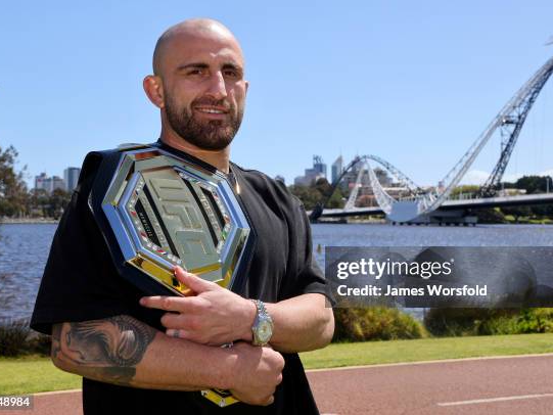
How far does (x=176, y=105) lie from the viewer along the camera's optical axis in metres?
1.90

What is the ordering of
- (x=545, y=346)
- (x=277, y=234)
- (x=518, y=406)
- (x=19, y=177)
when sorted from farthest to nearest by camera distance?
(x=19, y=177)
(x=545, y=346)
(x=518, y=406)
(x=277, y=234)

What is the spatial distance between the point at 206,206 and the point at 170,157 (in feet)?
0.55

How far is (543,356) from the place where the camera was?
38.6 feet

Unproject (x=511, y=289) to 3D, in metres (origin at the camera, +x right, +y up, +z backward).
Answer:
(5.41, -1.89, -16.47)

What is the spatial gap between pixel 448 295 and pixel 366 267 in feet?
6.77

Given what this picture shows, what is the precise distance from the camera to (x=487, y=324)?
52.6 ft

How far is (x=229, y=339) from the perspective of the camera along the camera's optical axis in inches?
66.9

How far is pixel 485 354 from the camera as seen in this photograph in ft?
39.3

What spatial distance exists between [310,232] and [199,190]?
531 mm

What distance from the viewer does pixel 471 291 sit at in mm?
16581

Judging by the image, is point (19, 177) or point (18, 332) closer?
point (18, 332)

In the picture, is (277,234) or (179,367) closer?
(179,367)

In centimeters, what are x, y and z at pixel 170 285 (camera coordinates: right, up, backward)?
(-24, -18, -162)

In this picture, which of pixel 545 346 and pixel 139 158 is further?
pixel 545 346

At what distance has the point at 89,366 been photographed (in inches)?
66.7

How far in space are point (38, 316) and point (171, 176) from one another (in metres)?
0.45

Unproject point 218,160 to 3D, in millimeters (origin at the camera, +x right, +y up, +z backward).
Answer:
(-159, 127, -1944)

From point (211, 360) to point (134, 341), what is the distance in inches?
7.3

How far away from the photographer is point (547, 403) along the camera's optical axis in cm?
857

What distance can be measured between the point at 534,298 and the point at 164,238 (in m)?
16.3

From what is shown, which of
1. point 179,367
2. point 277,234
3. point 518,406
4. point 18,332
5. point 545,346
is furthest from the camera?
point 18,332

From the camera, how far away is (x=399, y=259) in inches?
661
